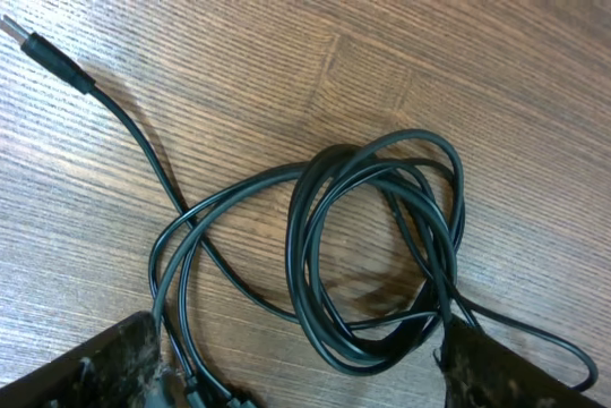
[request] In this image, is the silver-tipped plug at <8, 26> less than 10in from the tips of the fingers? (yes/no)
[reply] Yes
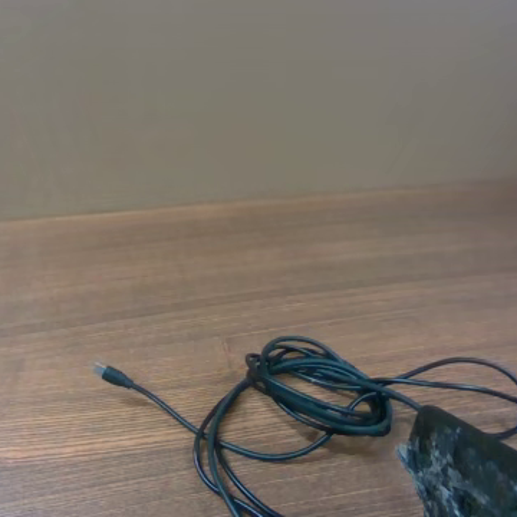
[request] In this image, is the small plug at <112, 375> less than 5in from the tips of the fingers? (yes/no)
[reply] No
